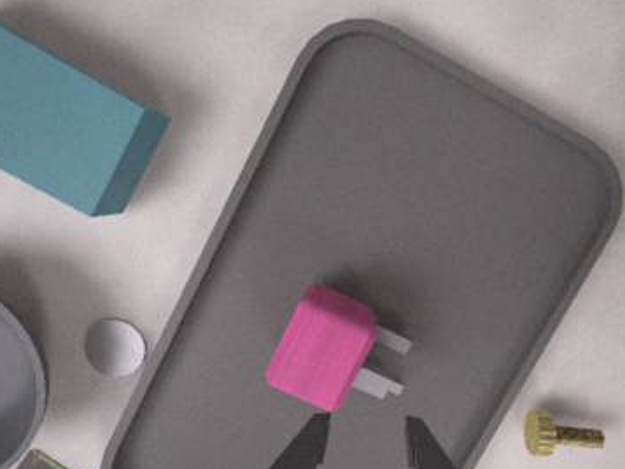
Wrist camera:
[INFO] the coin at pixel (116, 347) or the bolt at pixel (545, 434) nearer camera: The bolt.
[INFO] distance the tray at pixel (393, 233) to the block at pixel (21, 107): 5.7 in.
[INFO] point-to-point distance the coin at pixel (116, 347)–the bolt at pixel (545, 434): 7.4 in.
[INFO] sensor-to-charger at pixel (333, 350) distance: 6.7 in.
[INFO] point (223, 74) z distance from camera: 7.9 in.
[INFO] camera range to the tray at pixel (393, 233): 7.7 in.
